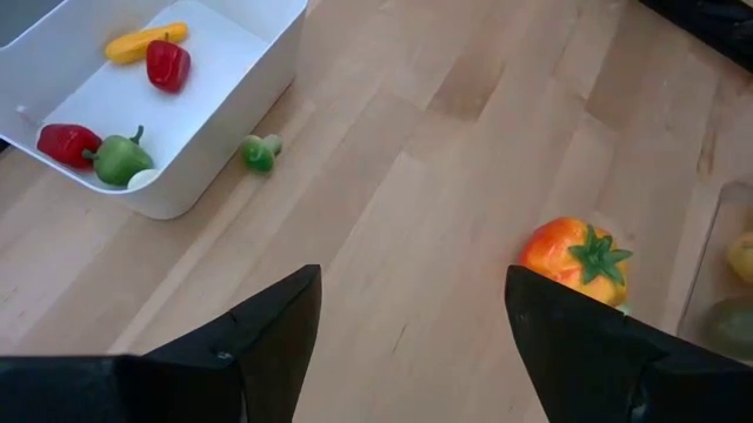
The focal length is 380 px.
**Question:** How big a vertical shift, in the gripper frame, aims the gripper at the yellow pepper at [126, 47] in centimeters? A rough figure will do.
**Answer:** Up: 8 centimeters

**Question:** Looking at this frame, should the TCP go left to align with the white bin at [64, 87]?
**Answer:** Yes

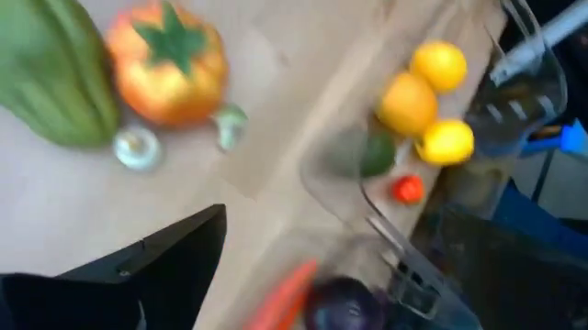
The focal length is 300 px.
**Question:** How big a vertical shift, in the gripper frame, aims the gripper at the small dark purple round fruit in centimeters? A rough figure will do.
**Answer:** Down: 15 centimeters

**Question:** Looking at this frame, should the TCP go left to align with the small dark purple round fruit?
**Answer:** No

